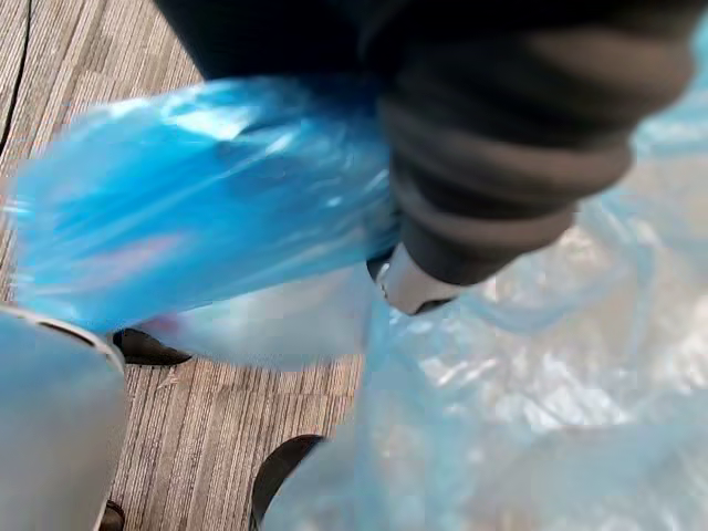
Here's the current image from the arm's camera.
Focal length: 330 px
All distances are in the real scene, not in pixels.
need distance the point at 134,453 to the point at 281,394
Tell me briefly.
Around 21.7 cm.
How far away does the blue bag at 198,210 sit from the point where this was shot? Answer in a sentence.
The camera is 8.2 cm from the blue bag at 198,210.
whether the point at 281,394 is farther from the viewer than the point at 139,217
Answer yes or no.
Yes.
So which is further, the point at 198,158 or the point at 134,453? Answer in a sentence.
I think the point at 134,453.
